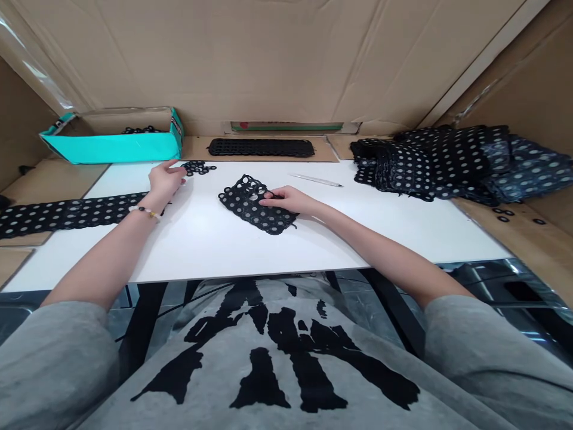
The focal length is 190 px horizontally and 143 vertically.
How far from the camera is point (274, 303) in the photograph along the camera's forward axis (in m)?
0.336

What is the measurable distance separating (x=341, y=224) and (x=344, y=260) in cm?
8.6

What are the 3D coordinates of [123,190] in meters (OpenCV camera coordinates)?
(-0.389, -0.078, 0.406)

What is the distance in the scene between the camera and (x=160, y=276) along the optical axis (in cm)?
29.2

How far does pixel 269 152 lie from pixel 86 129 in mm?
546

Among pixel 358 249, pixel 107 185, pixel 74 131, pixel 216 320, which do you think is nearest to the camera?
pixel 216 320

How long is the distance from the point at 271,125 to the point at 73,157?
0.588 metres

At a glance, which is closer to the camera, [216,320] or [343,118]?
[216,320]

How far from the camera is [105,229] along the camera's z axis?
330mm

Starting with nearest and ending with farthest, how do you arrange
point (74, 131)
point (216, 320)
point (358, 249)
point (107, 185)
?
point (216, 320)
point (358, 249)
point (107, 185)
point (74, 131)

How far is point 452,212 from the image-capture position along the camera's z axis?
508mm

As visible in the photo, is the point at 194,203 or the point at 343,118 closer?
the point at 194,203

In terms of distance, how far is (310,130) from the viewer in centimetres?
72.8

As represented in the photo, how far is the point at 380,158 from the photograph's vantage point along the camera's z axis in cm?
53.9

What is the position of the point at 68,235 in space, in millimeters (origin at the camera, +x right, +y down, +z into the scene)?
(-406, 51, 302)

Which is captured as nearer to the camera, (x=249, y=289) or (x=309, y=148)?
(x=249, y=289)

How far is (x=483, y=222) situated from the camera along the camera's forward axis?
49.2 cm

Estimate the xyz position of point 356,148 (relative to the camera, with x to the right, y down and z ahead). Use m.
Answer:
(0.216, -0.280, 0.645)

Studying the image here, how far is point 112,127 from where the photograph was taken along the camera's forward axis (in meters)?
0.496

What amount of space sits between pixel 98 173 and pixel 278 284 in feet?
1.853

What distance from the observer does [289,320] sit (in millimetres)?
297

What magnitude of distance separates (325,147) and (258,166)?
0.832 ft

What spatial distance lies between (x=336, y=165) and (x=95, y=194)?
24.85 inches
